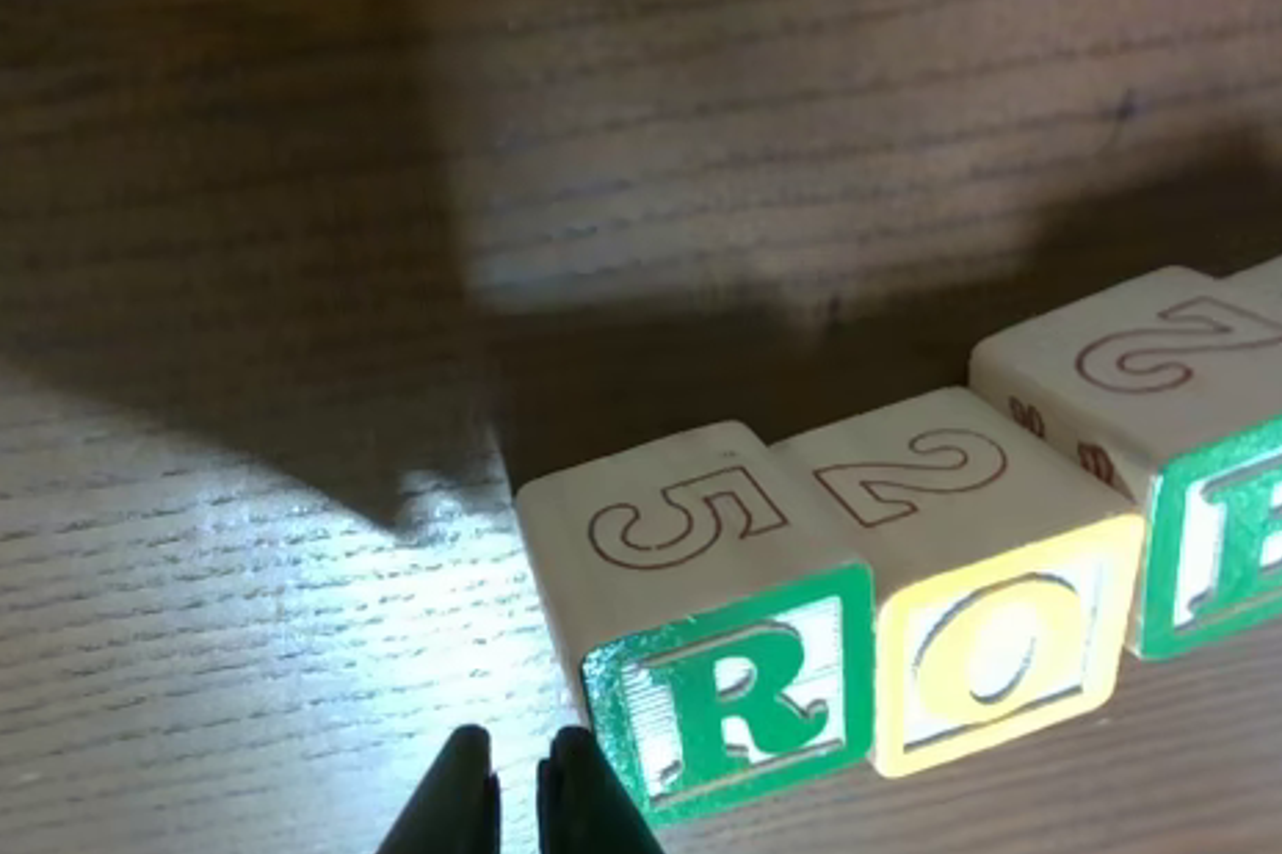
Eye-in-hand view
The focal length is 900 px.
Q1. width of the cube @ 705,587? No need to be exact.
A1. around 29 millimeters

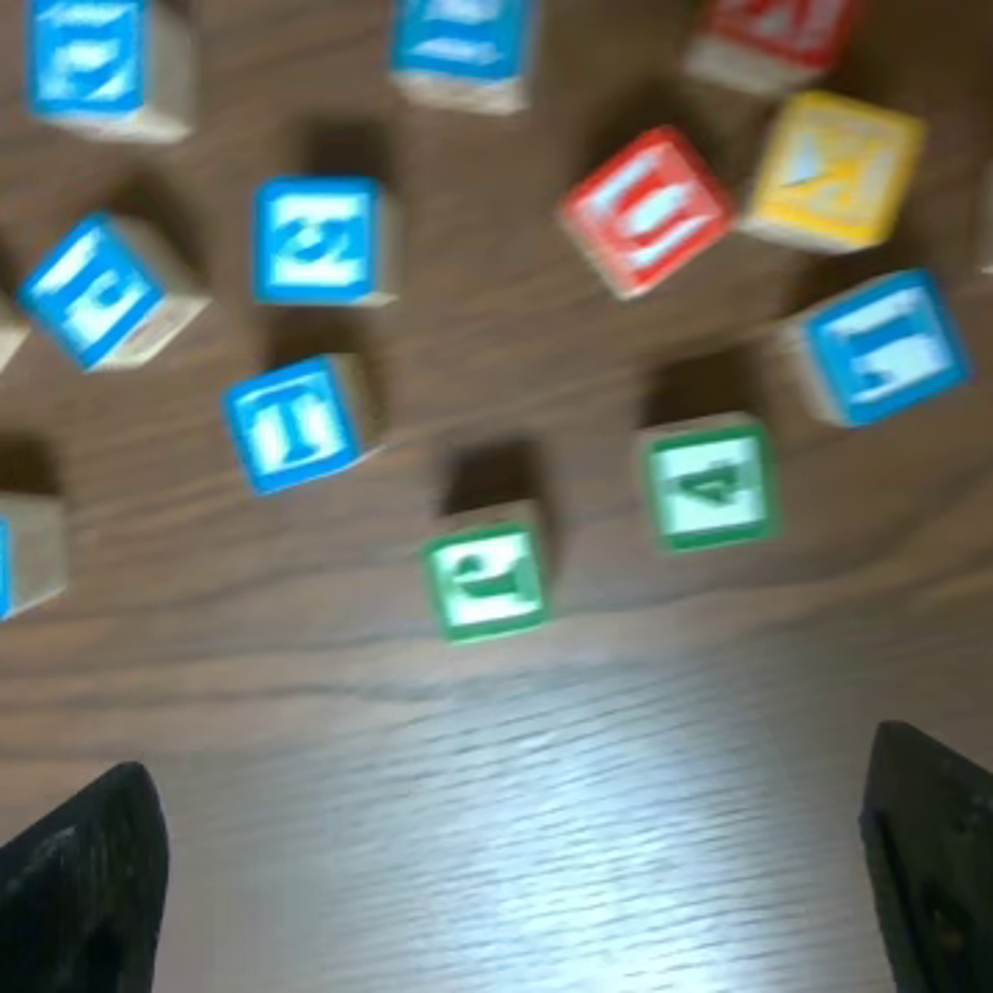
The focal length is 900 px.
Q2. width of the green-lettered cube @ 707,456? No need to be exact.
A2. around 32 millimeters

